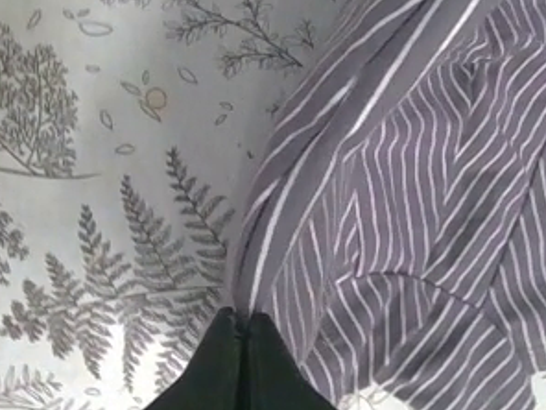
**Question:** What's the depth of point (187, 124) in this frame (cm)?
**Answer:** 28.9 centimeters

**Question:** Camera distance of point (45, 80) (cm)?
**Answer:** 27.6 centimeters

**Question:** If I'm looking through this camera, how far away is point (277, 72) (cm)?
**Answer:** 29.7 centimeters

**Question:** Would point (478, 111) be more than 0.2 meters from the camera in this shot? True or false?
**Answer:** True

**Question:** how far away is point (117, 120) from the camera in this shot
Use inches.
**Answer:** 11.1 inches

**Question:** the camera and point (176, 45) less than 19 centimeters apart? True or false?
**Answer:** False

